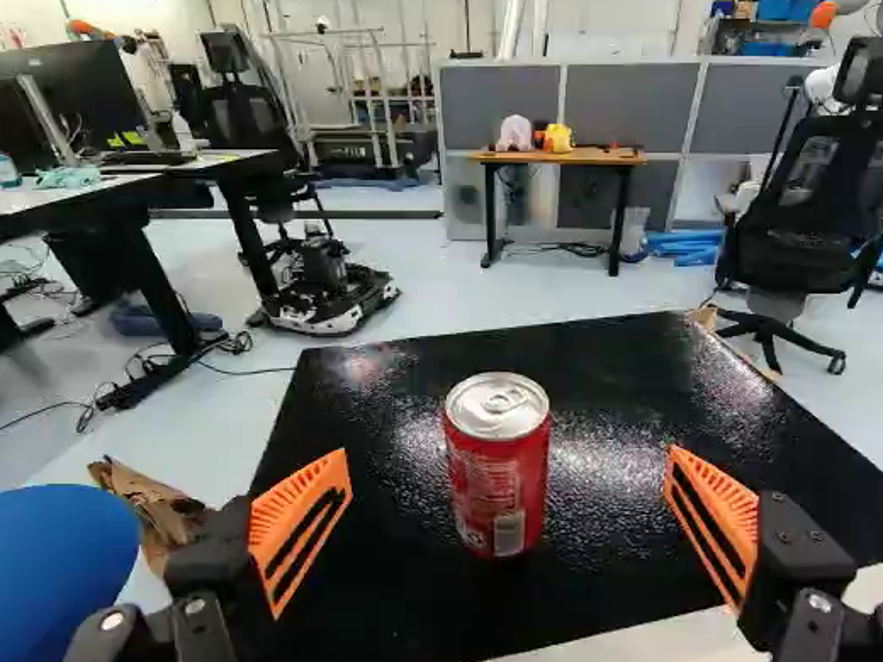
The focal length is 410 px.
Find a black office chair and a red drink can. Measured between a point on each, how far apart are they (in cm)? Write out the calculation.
Black office chair: pixel (819, 202), depth ≈ 142.3 cm
Red drink can: pixel (498, 471), depth ≈ 20.1 cm
Gap across the image ≈ 129.5 cm
Depth gap = 142.3 - 20.1 = 122.2 cm
Distance = sqrt(gap across the image^2 + depth gap^2) = sqrt(129.5^2 + 122.2^2) = 178.1 cm
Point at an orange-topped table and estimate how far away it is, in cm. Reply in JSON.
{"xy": [554, 158], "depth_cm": 231.4}
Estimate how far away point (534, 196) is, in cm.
292.4
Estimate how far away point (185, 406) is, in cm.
161.9
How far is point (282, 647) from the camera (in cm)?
21.1
